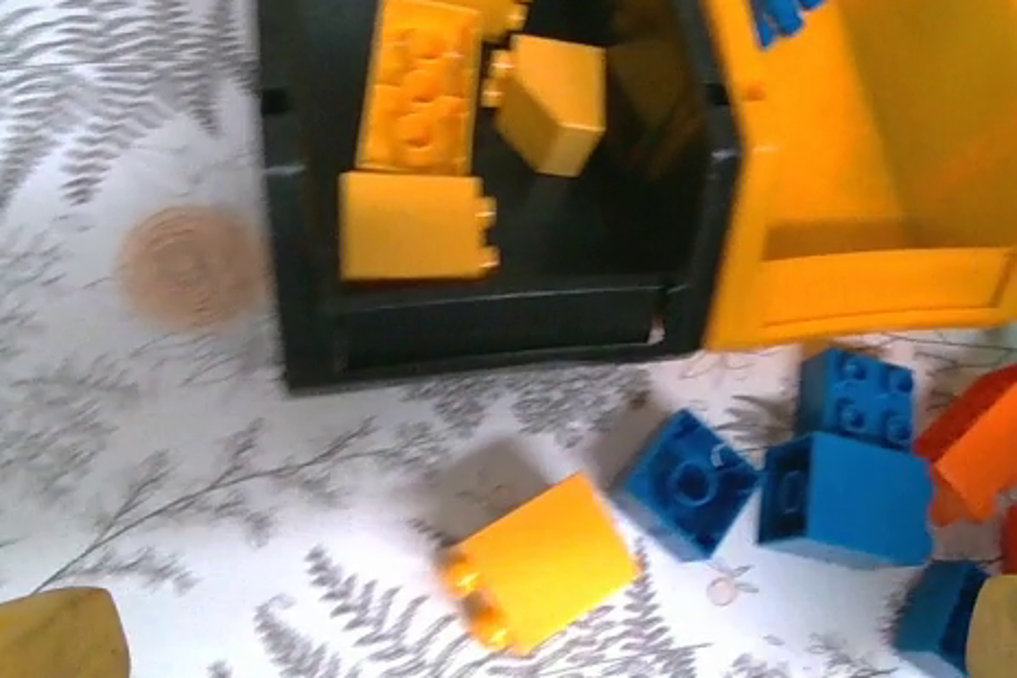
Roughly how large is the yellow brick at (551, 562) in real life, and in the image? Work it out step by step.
Real span ≈ 4.5 cm
Endpoints: (470, 612), (614, 525)
Span in pixels = √((614 - 470)² + (612 - 525)²) = 168 px
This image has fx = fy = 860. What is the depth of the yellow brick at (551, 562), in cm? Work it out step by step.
Depth = focal length · real span / span in pixels = 860 · 4.5 / 168 = 23.0 cm
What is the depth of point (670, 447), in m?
0.252
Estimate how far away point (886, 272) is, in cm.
26.0
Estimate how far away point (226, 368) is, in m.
0.248
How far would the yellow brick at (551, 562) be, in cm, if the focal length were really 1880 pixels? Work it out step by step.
Depth = focal length · real span / span in pixels = 1880 · 4.5 / 168 = 50.4 cm
